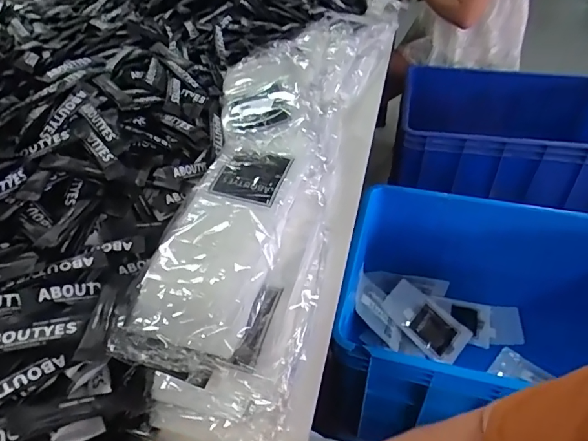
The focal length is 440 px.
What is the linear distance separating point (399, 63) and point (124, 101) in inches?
43.47

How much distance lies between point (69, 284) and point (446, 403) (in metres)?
0.59

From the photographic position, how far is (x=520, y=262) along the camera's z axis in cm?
98.2

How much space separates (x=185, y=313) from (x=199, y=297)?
0.069ft

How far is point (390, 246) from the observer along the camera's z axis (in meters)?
1.02

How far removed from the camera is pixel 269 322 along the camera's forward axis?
48.9 cm

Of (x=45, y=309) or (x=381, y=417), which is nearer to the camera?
(x=45, y=309)

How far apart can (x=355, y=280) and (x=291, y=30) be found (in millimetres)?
576

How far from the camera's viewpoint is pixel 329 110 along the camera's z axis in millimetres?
830

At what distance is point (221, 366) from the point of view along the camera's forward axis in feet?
1.48

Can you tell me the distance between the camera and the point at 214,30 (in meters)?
0.89

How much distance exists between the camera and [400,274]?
1061 millimetres

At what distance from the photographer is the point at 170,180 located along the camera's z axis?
598 millimetres

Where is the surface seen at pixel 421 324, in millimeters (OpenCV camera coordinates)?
(291, 238, 1012)

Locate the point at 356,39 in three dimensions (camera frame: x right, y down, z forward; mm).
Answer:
(160, -464, 1136)

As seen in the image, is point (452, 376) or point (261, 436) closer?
point (261, 436)

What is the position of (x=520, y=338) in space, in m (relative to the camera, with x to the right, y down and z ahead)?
(0.519, 0.270, 1.018)

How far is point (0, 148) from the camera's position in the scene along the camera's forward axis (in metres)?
0.54

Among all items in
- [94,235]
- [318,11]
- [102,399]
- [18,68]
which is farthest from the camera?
[318,11]

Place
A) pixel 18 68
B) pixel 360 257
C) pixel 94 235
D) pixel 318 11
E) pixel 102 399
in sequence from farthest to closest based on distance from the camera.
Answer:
pixel 318 11, pixel 360 257, pixel 18 68, pixel 94 235, pixel 102 399

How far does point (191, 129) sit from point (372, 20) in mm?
822

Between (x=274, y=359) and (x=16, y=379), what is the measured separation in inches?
9.35

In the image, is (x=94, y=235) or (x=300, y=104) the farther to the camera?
(x=300, y=104)
